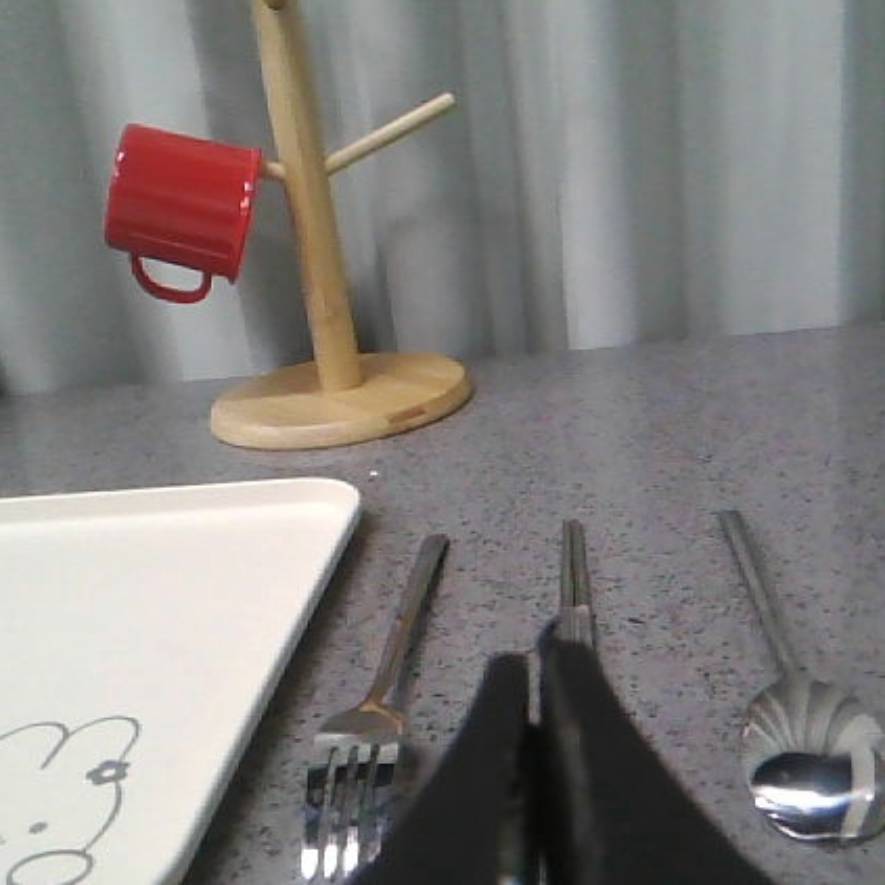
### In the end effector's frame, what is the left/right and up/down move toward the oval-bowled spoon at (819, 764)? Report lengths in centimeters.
Go 6.9cm right and 9.3cm down.

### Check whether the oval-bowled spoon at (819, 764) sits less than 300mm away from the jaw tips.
Yes

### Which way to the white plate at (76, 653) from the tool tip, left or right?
It's left for the white plate at (76, 653).

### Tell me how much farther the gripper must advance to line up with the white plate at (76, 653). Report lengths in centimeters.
20.8cm forward.

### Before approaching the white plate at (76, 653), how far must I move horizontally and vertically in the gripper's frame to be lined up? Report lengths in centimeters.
Go 15.7cm left and 12.1cm down.

